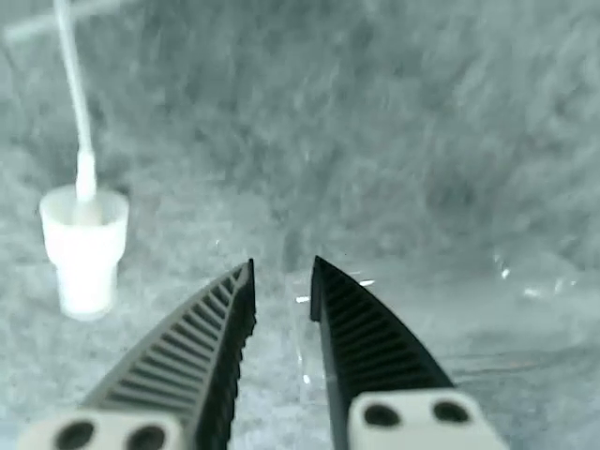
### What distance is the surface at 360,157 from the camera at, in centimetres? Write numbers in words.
fourteen centimetres

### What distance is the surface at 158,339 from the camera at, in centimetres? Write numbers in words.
ten centimetres

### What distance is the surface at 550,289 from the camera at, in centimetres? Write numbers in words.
seventeen centimetres

